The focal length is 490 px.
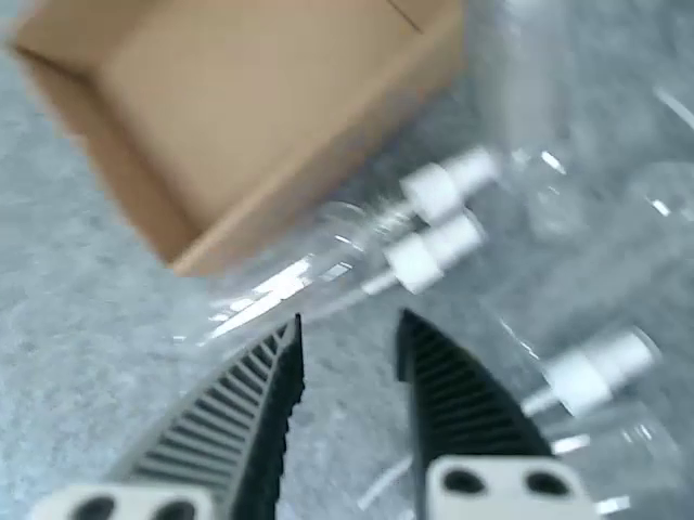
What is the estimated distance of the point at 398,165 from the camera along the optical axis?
0.243 m

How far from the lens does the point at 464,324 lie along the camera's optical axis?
0.228 metres

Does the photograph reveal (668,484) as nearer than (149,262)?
Yes

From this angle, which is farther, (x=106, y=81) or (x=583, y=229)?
(x=106, y=81)

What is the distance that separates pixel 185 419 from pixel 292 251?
15.4 cm

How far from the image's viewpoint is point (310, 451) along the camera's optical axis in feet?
0.781

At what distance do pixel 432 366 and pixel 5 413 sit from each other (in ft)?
0.927

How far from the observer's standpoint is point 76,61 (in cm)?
27.1

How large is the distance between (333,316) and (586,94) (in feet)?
0.513

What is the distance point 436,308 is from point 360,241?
49 mm

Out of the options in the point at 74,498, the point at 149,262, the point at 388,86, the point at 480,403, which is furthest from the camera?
the point at 149,262

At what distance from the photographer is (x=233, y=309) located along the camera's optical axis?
0.819ft

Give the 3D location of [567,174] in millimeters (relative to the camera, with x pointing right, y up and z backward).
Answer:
(100, 40, -223)

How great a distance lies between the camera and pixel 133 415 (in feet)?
0.856

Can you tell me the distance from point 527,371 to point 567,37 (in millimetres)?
156

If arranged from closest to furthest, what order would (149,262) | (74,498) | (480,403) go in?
1. (74,498)
2. (480,403)
3. (149,262)

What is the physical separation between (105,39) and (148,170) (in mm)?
79

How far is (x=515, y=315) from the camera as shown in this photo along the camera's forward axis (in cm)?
22.3

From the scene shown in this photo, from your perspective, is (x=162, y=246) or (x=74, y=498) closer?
(x=74, y=498)

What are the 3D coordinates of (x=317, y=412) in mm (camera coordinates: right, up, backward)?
(-14, -73, -239)

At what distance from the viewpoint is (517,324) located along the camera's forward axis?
22.2 cm

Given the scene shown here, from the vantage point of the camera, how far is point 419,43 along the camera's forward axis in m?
0.184

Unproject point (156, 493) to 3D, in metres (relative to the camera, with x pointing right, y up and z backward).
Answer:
(-0.028, -0.034, -0.072)
